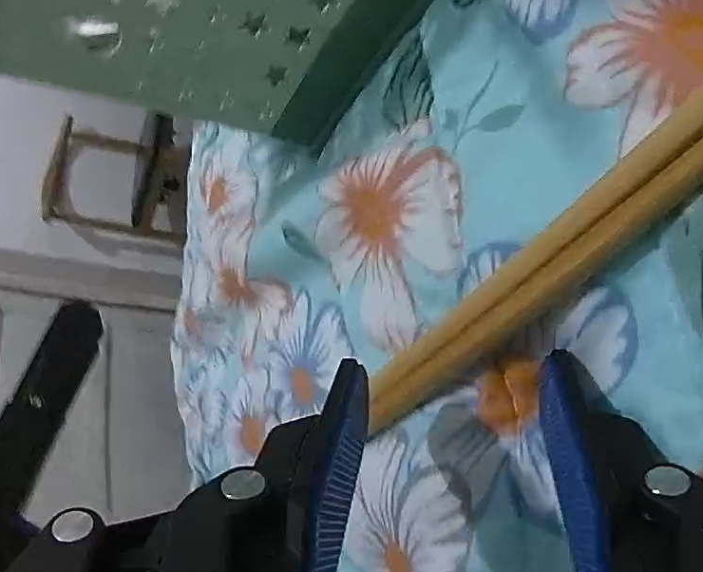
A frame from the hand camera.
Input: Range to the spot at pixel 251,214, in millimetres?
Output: About 246mm
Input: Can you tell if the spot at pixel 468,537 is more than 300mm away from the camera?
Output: No
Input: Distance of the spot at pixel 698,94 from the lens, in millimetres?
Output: About 79mm
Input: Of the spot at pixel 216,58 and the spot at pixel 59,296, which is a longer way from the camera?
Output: The spot at pixel 59,296
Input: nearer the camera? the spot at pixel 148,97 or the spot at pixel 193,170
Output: The spot at pixel 148,97
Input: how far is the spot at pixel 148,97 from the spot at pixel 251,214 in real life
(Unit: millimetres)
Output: About 68mm
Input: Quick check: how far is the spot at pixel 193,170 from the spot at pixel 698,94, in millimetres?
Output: About 405mm
